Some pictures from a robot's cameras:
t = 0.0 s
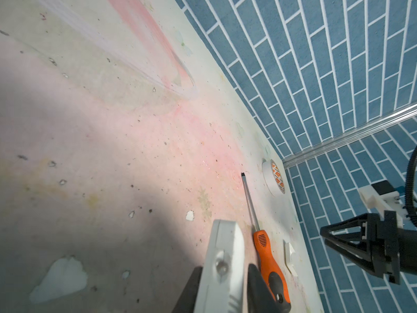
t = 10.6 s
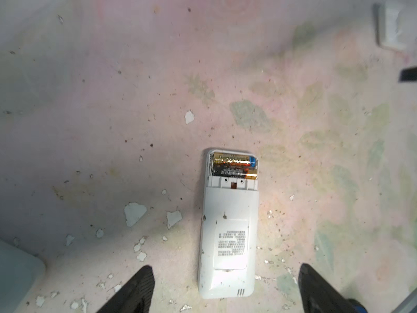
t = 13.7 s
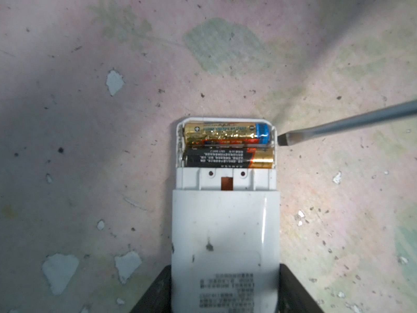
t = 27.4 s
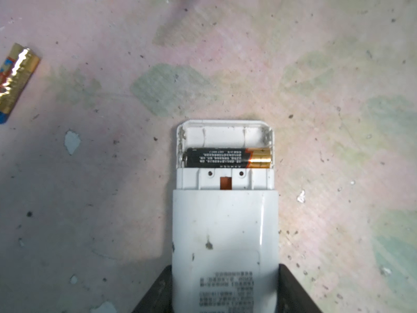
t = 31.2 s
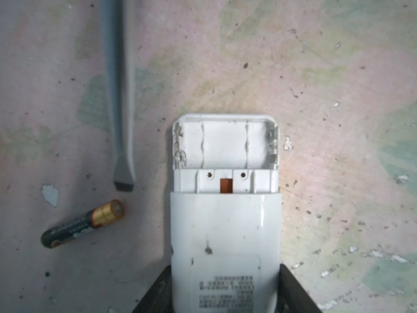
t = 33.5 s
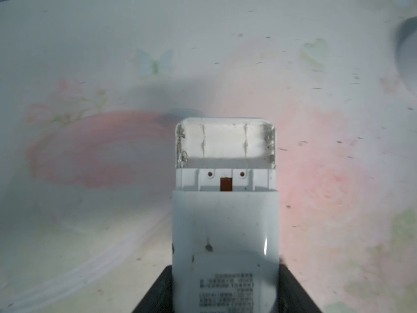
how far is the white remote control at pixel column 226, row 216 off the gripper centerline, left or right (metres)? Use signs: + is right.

+0.002

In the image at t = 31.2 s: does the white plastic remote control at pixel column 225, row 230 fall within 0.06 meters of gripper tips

yep

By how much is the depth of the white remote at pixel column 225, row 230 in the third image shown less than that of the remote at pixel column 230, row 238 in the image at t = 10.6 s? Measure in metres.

0.081

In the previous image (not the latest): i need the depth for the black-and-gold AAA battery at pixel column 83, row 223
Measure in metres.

0.093

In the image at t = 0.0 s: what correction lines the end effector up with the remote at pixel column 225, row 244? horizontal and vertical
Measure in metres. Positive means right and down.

+0.001, -0.021

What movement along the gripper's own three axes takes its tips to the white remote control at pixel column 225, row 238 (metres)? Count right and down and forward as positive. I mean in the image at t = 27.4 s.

+0.001, -0.023, +0.000

